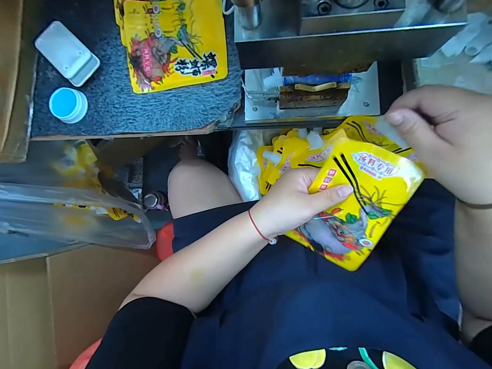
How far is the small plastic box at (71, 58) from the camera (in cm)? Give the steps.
Opposite edges: (44, 30), (90, 76)
Real size: about 12.1 cm
Size in pixels = sqrt((90 - 44)^2 + (76 - 30)^2) = 65 px
Focal length: about 220 px
Depth = focal length * real size / size in pixels = 220 * 12.1 / 65 = 41.0 cm
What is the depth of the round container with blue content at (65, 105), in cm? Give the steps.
Opposite edges: (48, 105), (88, 105)
Real size: about 7.3 cm
Size in pixels = 88 - 48 = 40 px
Depth = focal length * real size / size in pixels = 220 * 7.3 / 40 = 40.1 cm
